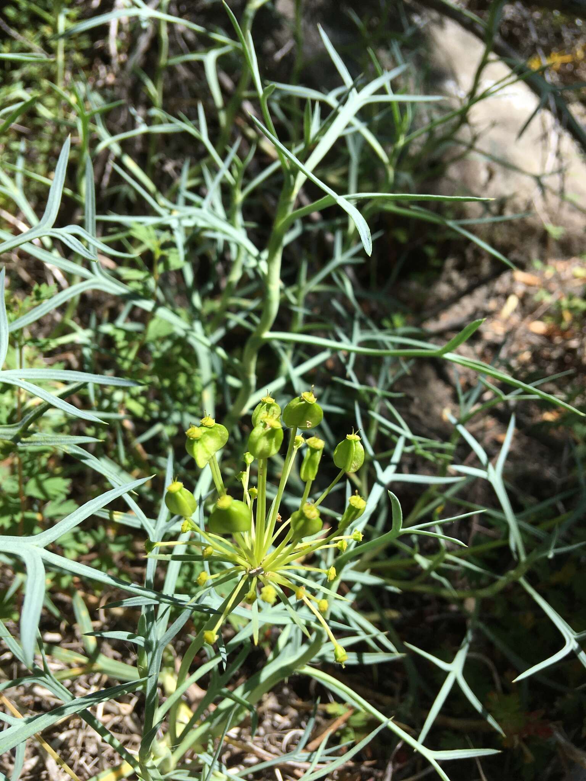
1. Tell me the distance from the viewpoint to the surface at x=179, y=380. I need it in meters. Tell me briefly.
About 0.322 m.
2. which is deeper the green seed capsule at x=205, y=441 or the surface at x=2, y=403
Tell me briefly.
The surface at x=2, y=403 is deeper.
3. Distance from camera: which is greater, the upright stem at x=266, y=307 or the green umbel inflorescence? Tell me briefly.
The upright stem is further away.
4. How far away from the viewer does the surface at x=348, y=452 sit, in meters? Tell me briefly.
0.203 m or so.
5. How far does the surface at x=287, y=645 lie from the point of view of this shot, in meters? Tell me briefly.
Close to 0.264 m.
